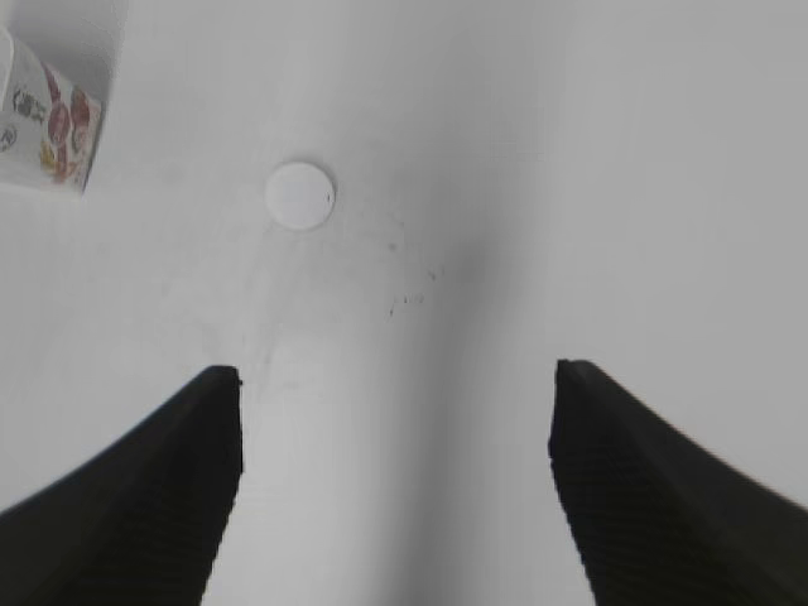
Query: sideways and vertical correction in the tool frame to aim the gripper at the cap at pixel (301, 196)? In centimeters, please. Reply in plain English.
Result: Aligning the claw with the cap at pixel (301, 196) in the gripper frame takes 5.2 cm left and 2.9 cm down.
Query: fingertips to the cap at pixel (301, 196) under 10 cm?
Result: No.
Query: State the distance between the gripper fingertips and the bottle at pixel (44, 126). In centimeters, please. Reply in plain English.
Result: From the end effector fingertips to the bottle at pixel (44, 126) it is 24.5 cm.
